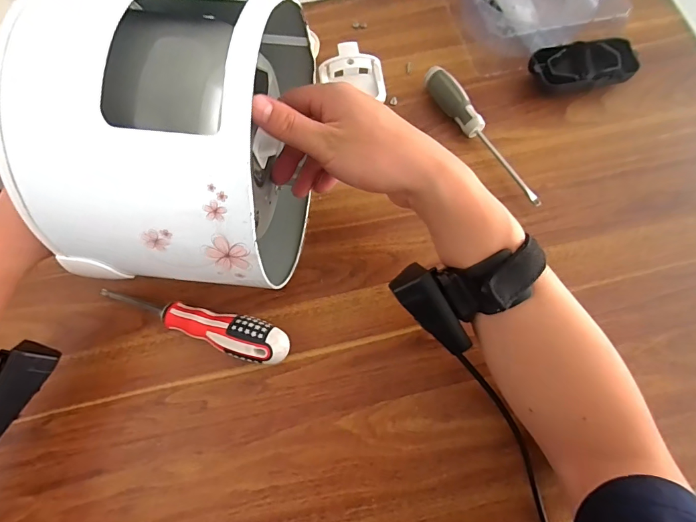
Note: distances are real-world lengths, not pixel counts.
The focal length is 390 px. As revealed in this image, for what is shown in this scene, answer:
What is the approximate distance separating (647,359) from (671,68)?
35.1cm

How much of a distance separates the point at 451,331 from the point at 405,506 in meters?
0.152

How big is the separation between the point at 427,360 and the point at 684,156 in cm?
36.1

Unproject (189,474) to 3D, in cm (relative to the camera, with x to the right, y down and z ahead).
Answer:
(-13.2, 17.7, 32.3)

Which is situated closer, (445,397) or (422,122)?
(445,397)

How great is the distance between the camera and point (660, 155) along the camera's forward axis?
420 mm

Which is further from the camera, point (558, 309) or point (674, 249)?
point (674, 249)

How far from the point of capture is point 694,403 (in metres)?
0.344

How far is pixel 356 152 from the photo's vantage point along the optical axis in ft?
0.824

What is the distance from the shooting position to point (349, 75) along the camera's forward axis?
44.4cm

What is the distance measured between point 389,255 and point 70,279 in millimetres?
308

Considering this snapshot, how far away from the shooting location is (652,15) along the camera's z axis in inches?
19.39

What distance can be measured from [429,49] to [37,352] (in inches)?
19.47

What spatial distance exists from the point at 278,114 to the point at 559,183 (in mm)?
307

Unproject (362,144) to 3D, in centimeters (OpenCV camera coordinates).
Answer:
(0.9, -7.5, 24.9)

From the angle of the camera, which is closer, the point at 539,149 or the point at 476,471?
the point at 476,471

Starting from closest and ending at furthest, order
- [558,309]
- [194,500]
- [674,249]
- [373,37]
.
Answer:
[558,309] < [194,500] < [674,249] < [373,37]

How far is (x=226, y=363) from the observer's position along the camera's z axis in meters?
0.351

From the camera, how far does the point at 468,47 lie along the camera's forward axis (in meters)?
0.464

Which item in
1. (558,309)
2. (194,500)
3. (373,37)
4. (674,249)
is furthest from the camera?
(373,37)

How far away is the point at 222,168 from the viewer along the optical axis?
7.97 inches

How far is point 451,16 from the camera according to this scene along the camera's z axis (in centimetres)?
48.5

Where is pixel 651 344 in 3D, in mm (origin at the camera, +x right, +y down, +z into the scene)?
(276, 76, 355)
